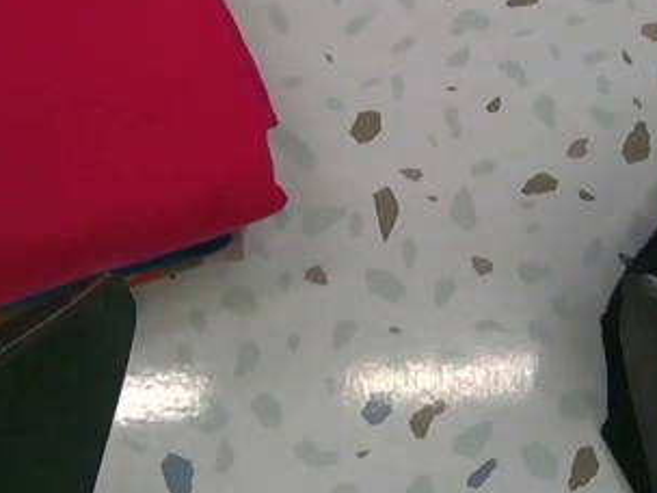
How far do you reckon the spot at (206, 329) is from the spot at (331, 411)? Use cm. 7 cm
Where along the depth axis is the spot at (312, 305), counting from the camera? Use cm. 39 cm
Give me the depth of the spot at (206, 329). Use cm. 39 cm
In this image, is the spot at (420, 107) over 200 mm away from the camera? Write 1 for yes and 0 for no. 1
